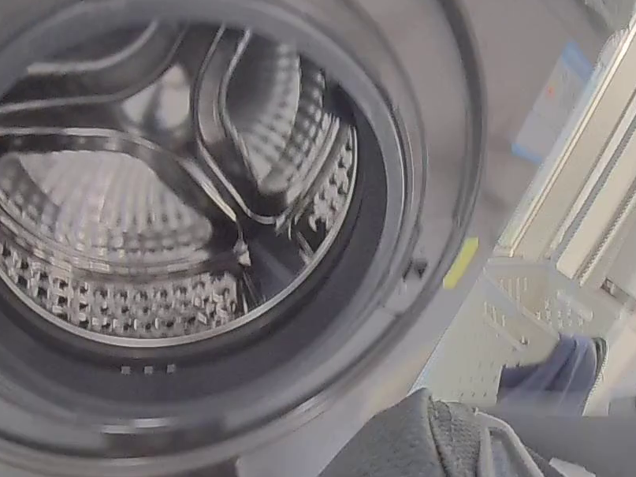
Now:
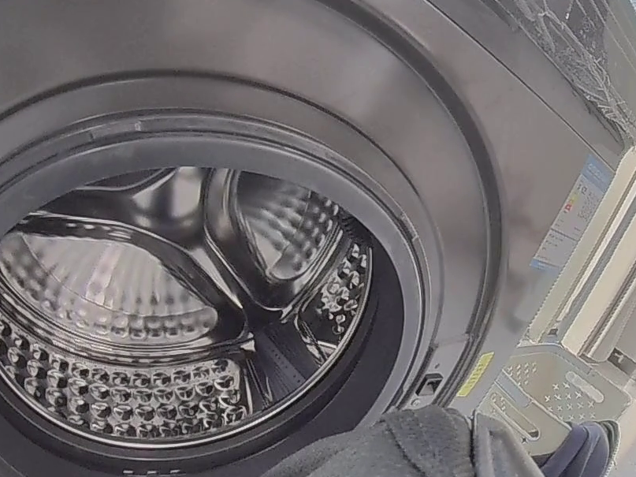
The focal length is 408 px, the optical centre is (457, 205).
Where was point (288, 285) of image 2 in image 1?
[280, 197]
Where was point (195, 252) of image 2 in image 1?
[188, 163]
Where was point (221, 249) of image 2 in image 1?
[213, 158]
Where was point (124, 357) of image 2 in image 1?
[122, 274]
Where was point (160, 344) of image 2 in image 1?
[157, 261]
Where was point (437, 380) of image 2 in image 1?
[422, 266]
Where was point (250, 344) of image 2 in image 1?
[245, 257]
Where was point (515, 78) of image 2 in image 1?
out of view
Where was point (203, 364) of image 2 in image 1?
[200, 278]
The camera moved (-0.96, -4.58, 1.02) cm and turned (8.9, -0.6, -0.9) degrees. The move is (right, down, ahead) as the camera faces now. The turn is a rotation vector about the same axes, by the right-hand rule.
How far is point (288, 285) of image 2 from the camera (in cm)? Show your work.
Match in image 1: (280, 197)
Lens distortion: too large to triangulate
Depth by eye ≈ 57.0 cm
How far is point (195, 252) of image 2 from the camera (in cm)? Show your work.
Match in image 1: (188, 163)
Lens distortion: too large to triangulate
Depth by eye ≈ 44.5 cm
